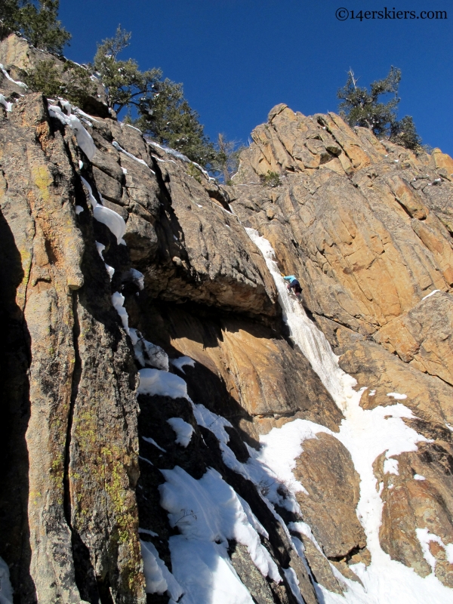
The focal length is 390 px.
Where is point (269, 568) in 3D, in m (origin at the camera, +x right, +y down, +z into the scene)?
(0.62, 3.82, 5.59)

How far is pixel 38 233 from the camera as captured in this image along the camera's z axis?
4.56m

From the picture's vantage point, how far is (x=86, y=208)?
550 cm

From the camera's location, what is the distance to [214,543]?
5.18m

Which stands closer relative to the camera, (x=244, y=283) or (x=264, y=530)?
(x=264, y=530)

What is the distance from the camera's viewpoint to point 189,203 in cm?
1493

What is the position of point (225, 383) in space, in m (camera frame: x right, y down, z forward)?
(-0.04, 2.73, 13.09)

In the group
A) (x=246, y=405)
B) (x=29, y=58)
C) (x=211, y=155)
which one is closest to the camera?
(x=246, y=405)

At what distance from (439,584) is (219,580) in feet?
27.7

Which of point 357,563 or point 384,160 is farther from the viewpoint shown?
point 384,160

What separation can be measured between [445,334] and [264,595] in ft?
52.2

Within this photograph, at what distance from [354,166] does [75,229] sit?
26.4 metres

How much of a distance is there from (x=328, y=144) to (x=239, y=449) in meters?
25.6

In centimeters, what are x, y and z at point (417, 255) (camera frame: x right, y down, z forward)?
(992, -241, 2016)

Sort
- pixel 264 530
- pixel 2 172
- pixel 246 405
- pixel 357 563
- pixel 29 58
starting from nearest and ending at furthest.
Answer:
pixel 2 172
pixel 264 530
pixel 357 563
pixel 246 405
pixel 29 58

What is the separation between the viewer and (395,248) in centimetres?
2058

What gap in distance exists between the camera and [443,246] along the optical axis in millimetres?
20172

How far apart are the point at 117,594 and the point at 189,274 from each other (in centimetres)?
987

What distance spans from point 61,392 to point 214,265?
977 centimetres

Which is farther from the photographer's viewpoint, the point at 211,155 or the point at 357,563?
the point at 211,155

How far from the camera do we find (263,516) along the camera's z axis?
7.39 m

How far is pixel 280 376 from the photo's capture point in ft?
47.6

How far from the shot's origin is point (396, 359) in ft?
59.6
